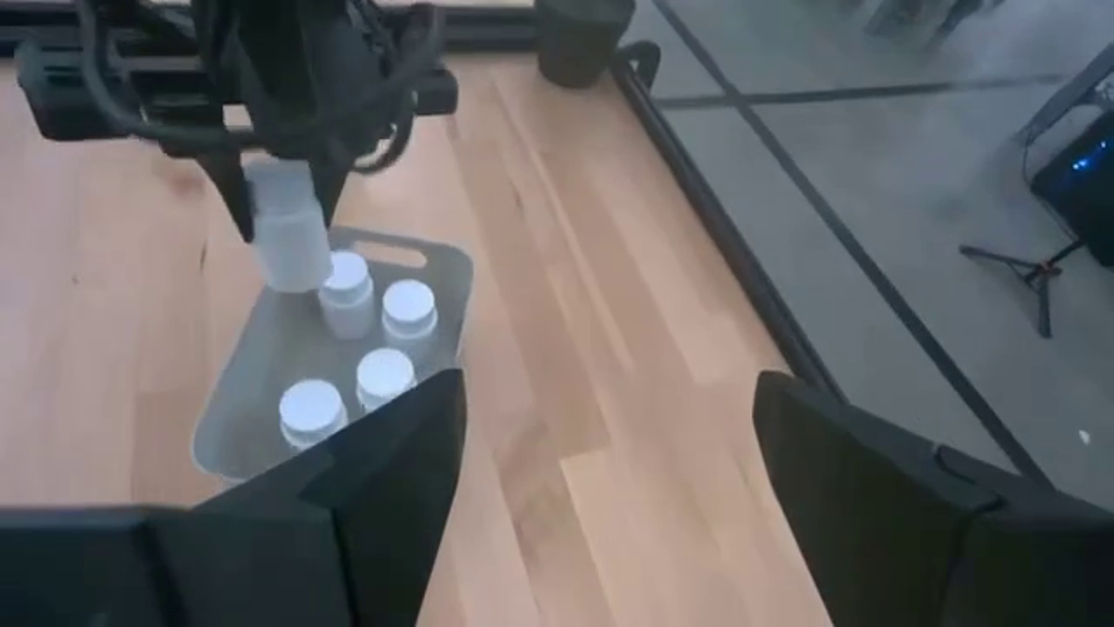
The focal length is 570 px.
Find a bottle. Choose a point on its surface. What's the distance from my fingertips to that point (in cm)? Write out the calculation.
Where the fingertips would meet: at (612, 407), depth ≈ 10.9 cm
Bottle: at (345, 295), depth ≈ 40.8 cm
Ahead = object depth - fingertip depth = 40.8 - 10.9 = 29.9 cm
Right of the fingertips ≈ -16.5 cm
Down from the fingertips ≈ -3.0 cm
Total distance = √(ahead² + right² + down²) = √(29.9² + (-16.5)² + (-3.0)²) = 34.3 cm
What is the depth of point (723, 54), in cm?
259.9
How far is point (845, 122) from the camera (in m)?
2.452
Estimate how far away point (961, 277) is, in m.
2.005
